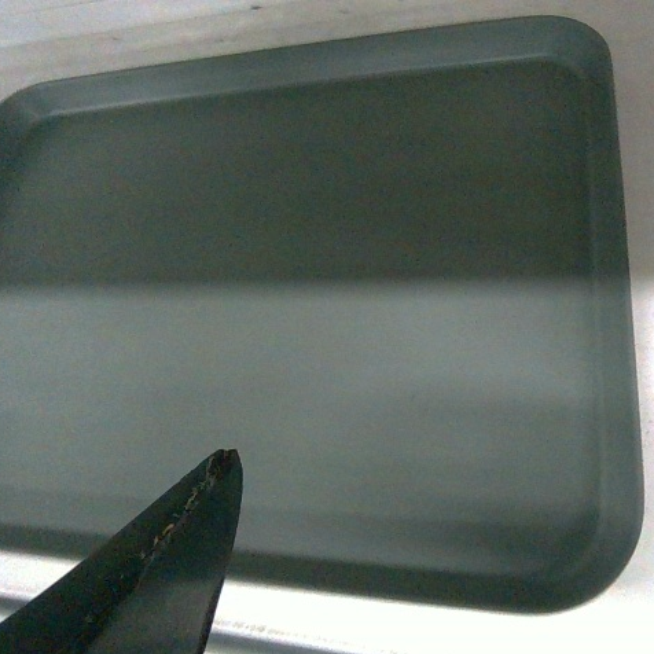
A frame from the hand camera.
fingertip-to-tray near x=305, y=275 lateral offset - 53 mm left
